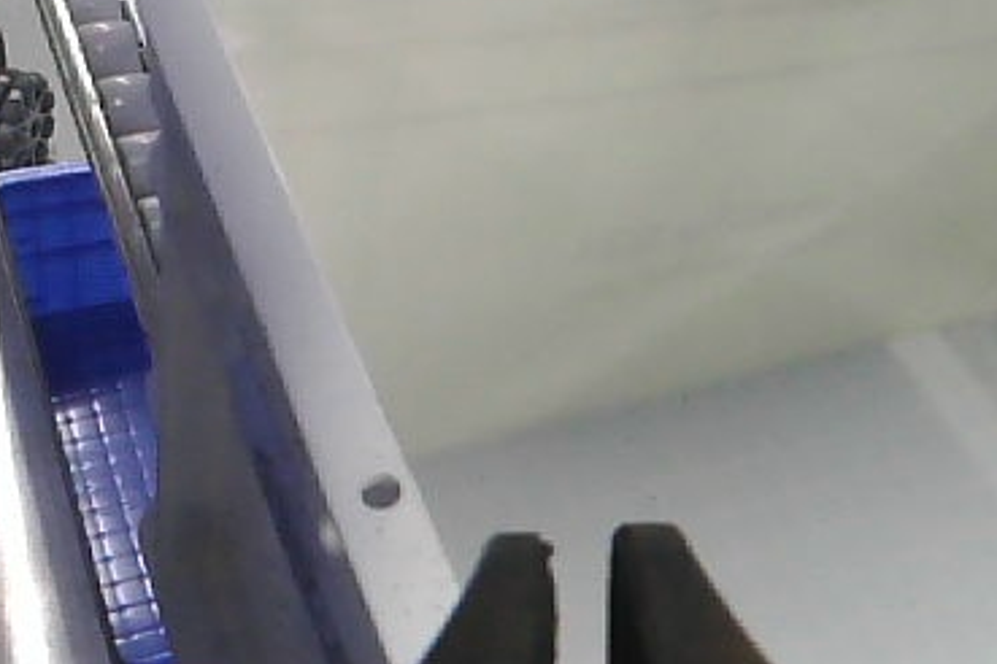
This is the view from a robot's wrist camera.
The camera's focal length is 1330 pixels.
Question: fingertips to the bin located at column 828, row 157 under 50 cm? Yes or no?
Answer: Yes.

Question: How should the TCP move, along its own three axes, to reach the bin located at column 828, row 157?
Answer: Right: 8.5 cm, down: 4.7 cm, forward: 31.3 cm.

